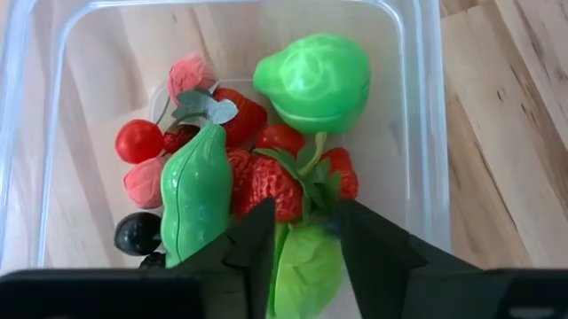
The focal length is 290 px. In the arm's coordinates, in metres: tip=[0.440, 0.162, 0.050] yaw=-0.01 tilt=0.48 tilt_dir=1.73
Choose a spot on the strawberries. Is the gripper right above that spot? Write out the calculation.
Strawberries: pixel (265, 181)
Where the gripper would land: (313, 210)
Error right in the picture ≈ -0.020 m
Error up in the picture ≈ 0.013 m
Picture right, in the arm's axes = (cos(yaw), sin(yaw)) = (cos(-0.01), sin(-0.01)) = (1.000, -0.010)
Picture up, in the arm's axes = (-sin(yaw), cos(yaw)) = (0.010, 1.000)
Move = error right * picture right + error up * picture up = -0.020 * (1.000, -0.010) + 0.013 * (0.010, 1.000) = (-0.020, 0.013) m
Target = tip + move = (0.440, 0.162) + (-0.020, 0.013) = (0.420, 0.175) m
Distance to move = sqrt((-0.020)^2 + 0.013^2) = 0.024 m
Lined up (within 0.02 m)? 0.024 >= 0.02, so no
